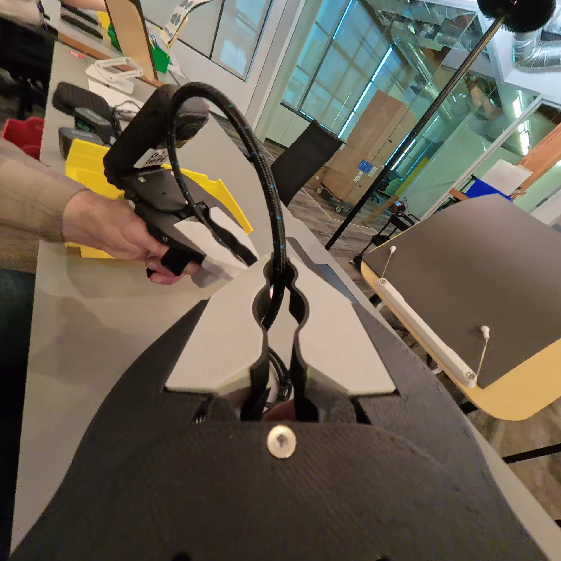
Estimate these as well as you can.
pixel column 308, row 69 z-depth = 181.3 inches
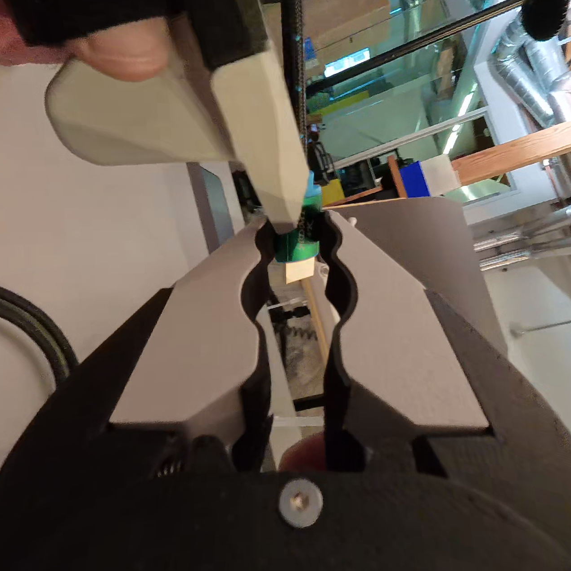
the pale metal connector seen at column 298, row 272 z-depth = 5.7 inches
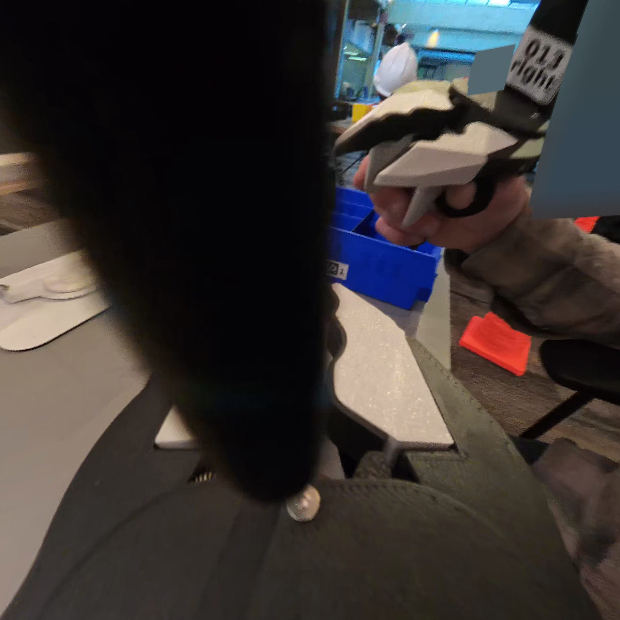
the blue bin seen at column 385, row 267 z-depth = 16.2 inches
